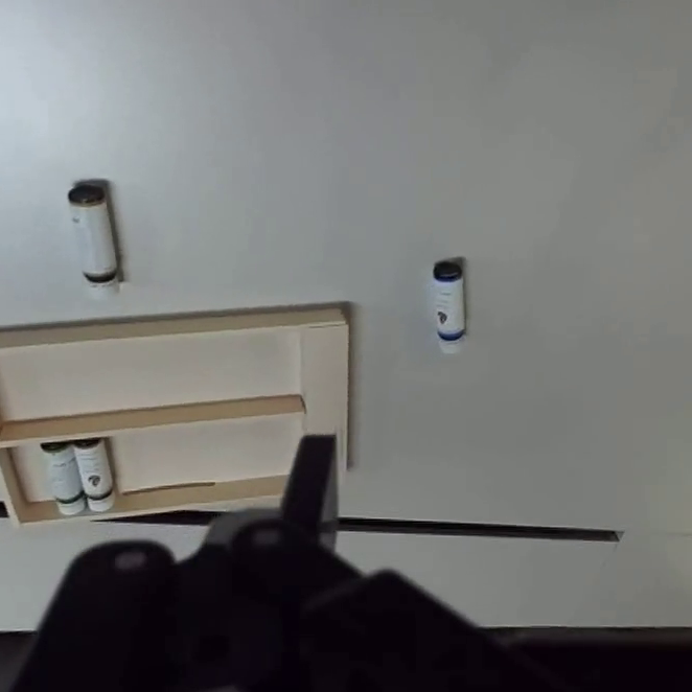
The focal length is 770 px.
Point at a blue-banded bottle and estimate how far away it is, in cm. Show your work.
Location: (450, 302)
Endpoints: (446, 259), (450, 352)
Size in pixels = √((450 - 446)² + (352 - 259)²) = 93 px
Actual size ≈ 8.4 cm
Distance from the camera = focal length · actual size / size in pixels = 770 · 8.4 / 93 = 69.5 cm
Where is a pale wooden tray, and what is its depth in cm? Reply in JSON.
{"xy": [142, 374], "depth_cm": 62.5}
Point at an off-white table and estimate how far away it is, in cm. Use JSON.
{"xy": [618, 261], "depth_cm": 68.0}
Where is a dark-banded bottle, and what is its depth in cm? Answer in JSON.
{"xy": [93, 238], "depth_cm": 53.4}
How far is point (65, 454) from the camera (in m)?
0.627
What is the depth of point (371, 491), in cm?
76.9
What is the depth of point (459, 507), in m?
0.817
